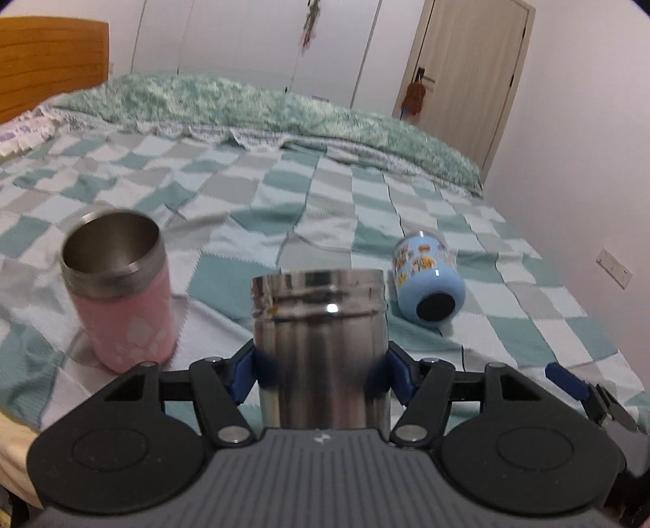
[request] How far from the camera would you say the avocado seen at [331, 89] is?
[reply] I don't see an avocado.
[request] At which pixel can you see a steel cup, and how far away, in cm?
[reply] [321, 345], 10.7 cm
